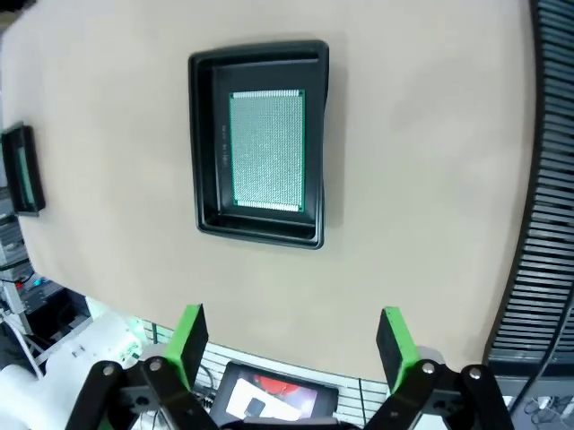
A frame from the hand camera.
The surface at [136, 139] has a depth from the camera of 36.9 cm.
How much farther the surface at [360, 370] is than the surface at [387, 108] from the camera: 10.3 cm.
The range from the camera to the surface at [351, 363] is 36.7 cm.
For the surface at [350, 202] versus the surface at [162, 390], the deeper object is the surface at [350, 202].
The range from the camera to the surface at [161, 265] is 42.6 cm.
The distance separating the surface at [350, 202] and the surface at [387, 108] is roughly 9.6 cm.
